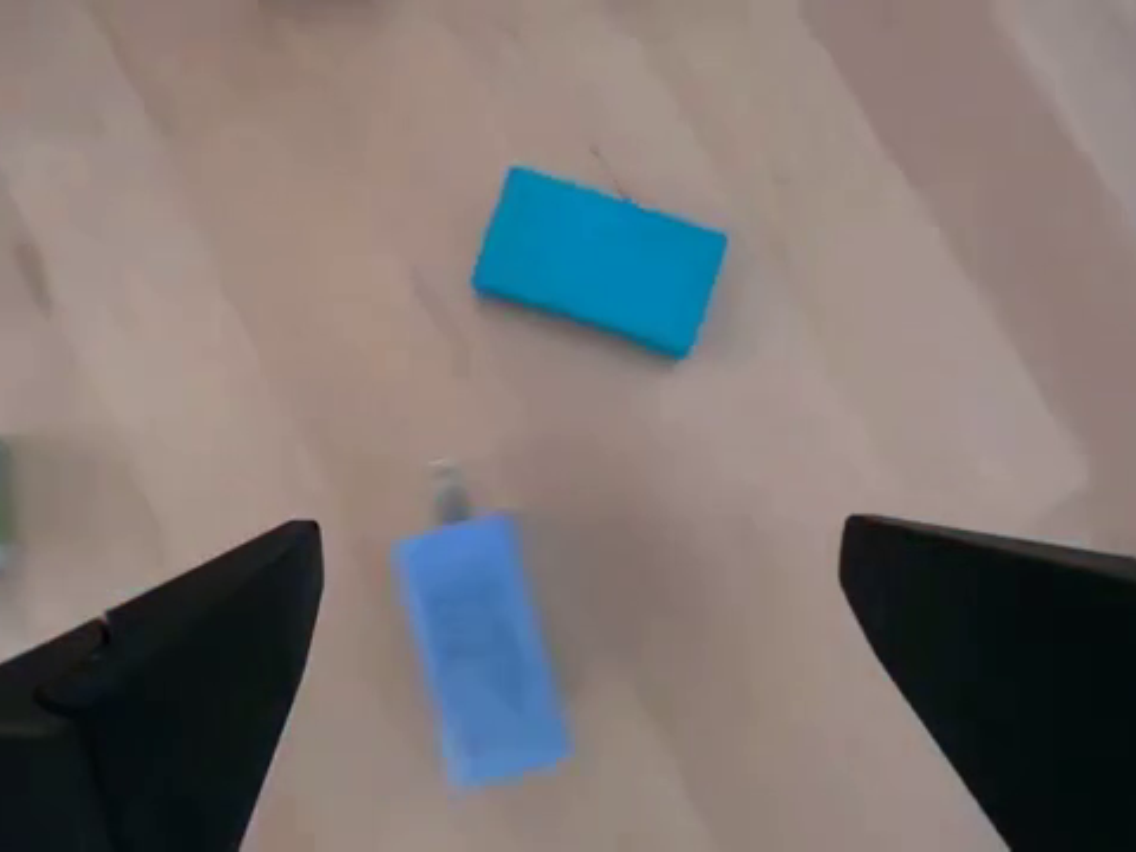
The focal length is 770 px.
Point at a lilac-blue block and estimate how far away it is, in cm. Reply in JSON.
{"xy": [505, 737], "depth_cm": 16.2}
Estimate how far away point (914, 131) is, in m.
0.221
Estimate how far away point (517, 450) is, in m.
0.215
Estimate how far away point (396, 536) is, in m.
0.214
